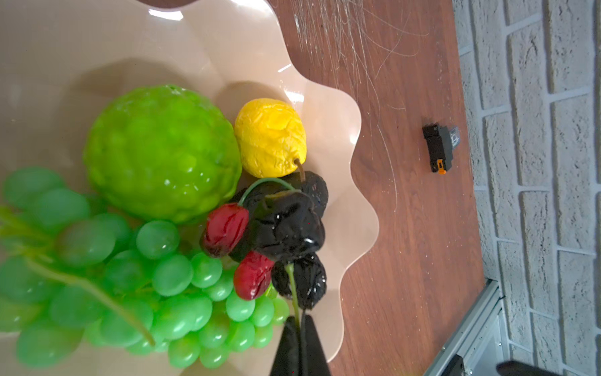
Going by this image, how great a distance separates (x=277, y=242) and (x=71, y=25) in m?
0.129

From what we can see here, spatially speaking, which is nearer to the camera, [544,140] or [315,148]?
[315,148]

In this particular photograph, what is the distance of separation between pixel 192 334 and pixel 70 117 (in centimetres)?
12.7

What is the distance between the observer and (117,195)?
0.331ft

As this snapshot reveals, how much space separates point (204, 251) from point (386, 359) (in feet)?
1.078

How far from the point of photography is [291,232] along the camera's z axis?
0.293 feet

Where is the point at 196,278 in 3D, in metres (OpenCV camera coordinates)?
(-0.056, 0.046, 0.120)

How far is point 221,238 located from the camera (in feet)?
0.384

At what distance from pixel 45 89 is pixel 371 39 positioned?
12.22 inches

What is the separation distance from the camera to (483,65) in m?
0.438

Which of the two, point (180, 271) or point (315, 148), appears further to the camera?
point (315, 148)

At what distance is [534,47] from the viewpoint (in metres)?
0.380

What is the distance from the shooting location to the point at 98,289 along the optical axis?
0.258ft

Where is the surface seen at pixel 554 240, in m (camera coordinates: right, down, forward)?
(0.489, 0.095, 0.432)

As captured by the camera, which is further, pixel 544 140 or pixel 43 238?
pixel 544 140

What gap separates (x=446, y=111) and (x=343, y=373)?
41.5cm

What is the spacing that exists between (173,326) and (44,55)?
0.417 ft

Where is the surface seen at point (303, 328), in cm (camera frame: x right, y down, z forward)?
(0.1, 4.9, 8.1)

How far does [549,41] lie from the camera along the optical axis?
14.39 inches

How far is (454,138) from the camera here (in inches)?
14.84

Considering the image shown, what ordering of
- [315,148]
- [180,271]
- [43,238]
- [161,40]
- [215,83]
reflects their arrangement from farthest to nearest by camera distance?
[315,148] > [215,83] > [161,40] > [180,271] > [43,238]

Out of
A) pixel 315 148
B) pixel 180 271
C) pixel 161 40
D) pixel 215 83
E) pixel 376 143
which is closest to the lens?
pixel 180 271

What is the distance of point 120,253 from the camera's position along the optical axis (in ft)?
0.335
